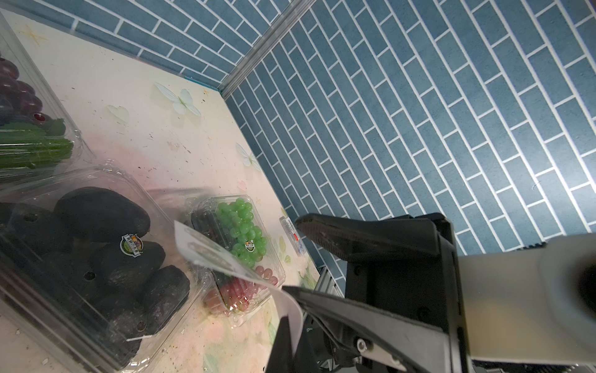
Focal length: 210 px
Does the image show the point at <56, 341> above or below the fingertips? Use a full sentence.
The point at <56, 341> appears below the fingertips in the image.

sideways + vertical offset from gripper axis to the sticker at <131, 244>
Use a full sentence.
In the gripper's own frame, pointing the fingers straight at the sticker at <131, 244> calls for a shift of 0.169 meters left and 0.050 meters down.

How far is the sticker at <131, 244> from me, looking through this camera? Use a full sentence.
From where the picture was taken, the sticker at <131, 244> is about 0.220 meters away.

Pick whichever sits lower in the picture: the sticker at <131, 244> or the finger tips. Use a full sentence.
The finger tips are lower in the picture.

